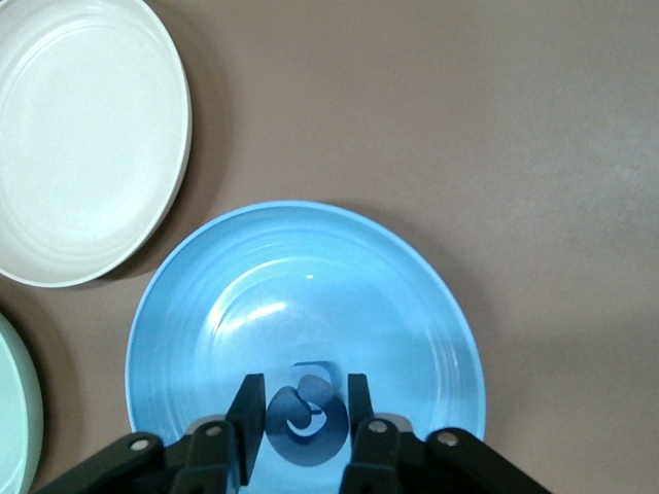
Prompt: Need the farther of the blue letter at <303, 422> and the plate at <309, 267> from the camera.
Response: plate

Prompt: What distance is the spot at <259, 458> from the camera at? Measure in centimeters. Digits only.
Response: 23

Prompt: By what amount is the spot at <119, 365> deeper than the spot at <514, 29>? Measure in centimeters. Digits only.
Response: 6

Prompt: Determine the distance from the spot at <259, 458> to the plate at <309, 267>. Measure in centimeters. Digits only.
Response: 12

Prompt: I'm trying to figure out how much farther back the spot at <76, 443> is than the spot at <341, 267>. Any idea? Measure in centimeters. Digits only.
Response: 6

